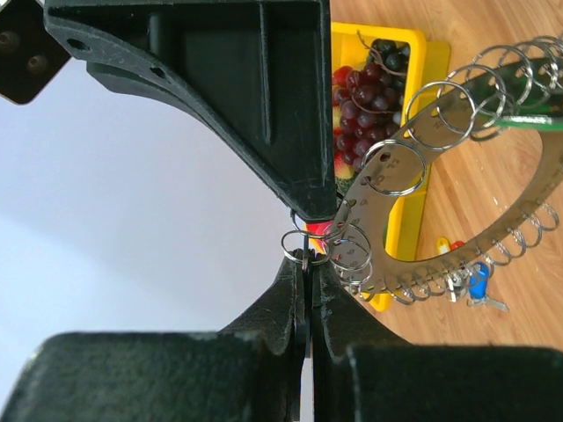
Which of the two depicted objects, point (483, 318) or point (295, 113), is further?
point (483, 318)

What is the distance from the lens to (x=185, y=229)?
81.0cm

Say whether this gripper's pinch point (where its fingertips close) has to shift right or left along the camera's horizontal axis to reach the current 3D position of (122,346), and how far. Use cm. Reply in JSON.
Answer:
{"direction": "left", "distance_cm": 2.5}

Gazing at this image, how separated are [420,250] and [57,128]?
2.427 feet

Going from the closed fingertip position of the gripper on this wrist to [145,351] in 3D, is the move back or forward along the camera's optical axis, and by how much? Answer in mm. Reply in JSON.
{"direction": "back", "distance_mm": 114}

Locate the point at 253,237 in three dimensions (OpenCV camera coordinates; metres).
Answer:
(-0.059, 0.059, 0.841)

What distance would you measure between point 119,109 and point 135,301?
0.412 metres

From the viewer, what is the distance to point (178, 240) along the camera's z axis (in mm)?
800

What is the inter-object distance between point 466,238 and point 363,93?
20.8 cm

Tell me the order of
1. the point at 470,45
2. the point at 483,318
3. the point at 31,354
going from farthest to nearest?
the point at 31,354 > the point at 483,318 > the point at 470,45

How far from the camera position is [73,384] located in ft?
0.109

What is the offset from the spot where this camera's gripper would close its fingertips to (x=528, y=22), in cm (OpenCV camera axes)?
(20.6, -18.5, 16.7)

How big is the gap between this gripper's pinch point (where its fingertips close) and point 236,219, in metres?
0.704

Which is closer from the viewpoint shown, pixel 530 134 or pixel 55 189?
pixel 530 134

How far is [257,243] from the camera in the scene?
33.04 inches

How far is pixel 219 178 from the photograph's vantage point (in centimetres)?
86.2

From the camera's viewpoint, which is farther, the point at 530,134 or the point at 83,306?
the point at 83,306

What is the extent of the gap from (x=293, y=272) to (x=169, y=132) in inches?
31.92

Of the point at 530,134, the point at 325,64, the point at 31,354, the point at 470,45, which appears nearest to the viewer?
the point at 325,64

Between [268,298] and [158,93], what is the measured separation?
0.111 m

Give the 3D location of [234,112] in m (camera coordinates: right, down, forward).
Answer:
(-0.017, -0.037, 0.145)

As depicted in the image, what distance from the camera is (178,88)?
14.0cm

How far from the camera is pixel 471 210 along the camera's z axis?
419mm

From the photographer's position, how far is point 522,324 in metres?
0.387

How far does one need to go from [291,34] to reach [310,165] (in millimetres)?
50

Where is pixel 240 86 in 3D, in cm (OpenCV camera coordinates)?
(-1.5, -4.7, 14.5)

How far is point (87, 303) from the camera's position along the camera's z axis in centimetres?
72.7
